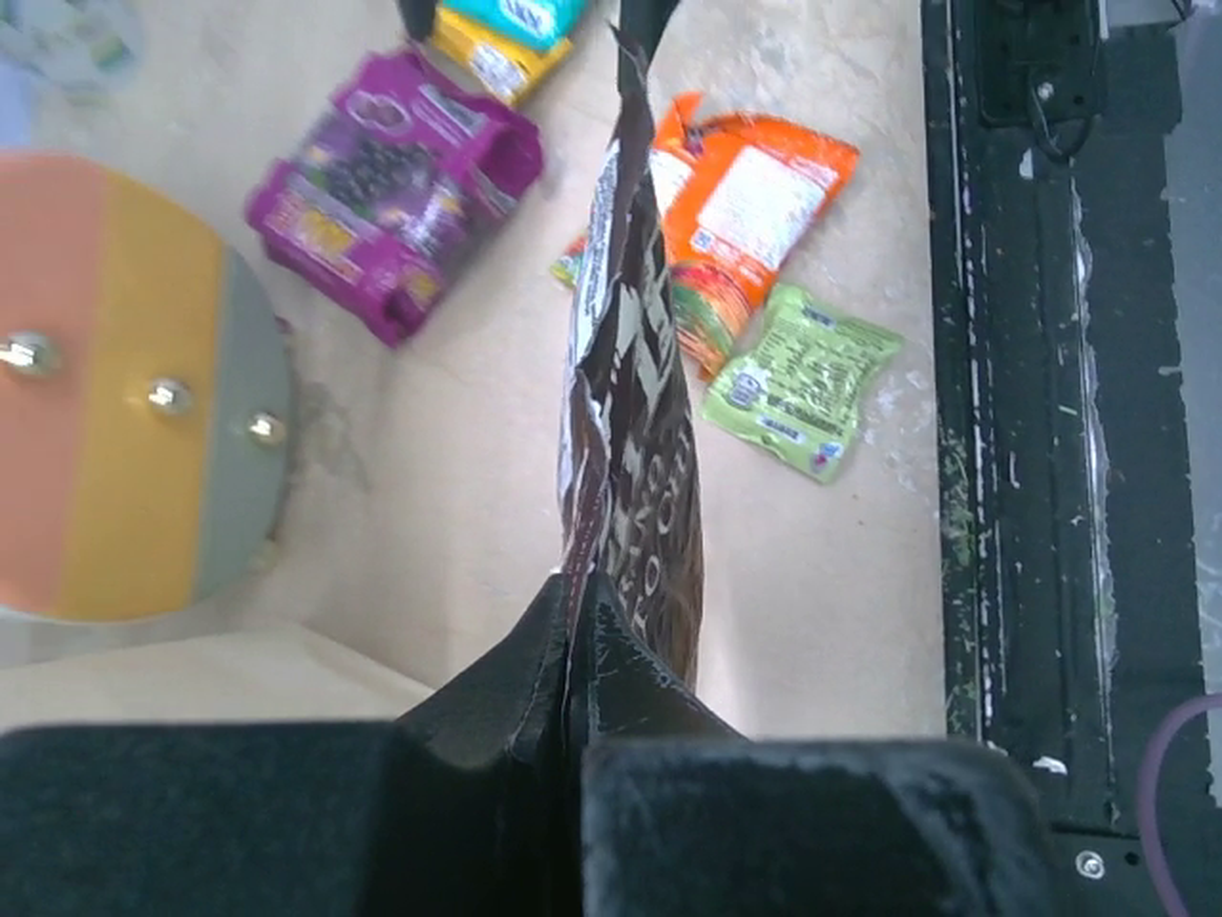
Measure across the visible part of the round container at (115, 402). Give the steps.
Actual size ≈ 22.7 cm
Edge pixels: (148, 188), (148, 618)
Size in the image = 618 − 188 = 430 px
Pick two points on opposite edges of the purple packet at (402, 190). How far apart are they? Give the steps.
Actual size ≈ 13.5 cm
Edge pixels: (318, 122), (476, 251)
Size in the image = √((476 − 318)² + (251 − 122)²) = 204 px
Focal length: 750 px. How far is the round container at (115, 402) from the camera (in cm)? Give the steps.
Distance = focal length × actual size / size in the image = 750 × 22.7 / 430 = 39.6 cm
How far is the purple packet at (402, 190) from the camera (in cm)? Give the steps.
Distance = focal length × actual size / size in the image = 750 × 13.5 / 204 = 49.6 cm
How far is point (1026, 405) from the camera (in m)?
0.434
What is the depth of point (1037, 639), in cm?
41.5
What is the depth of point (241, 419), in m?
0.448
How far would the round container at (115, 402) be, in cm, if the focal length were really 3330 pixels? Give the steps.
Distance = focal length × actual size / size in the image = 3330 × 22.7 / 430 = 175.8 cm
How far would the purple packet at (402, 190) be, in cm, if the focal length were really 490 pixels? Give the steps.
Distance = focal length × actual size / size in the image = 490 × 13.5 / 204 = 32.4 cm
